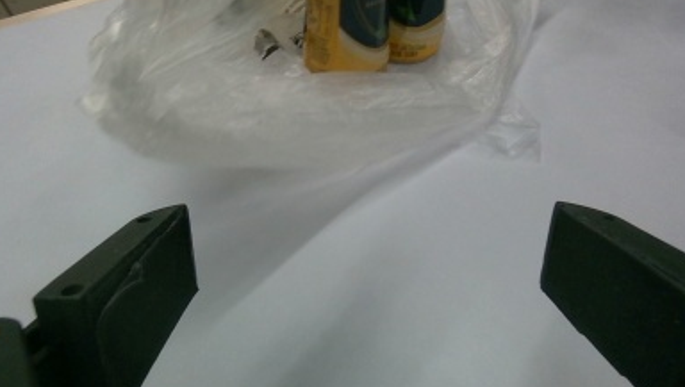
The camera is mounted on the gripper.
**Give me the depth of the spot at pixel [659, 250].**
about 73 mm

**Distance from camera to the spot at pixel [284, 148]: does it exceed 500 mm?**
no

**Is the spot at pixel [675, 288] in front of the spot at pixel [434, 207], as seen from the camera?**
yes

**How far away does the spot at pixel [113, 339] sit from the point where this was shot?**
about 63 mm

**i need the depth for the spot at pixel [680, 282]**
about 64 mm

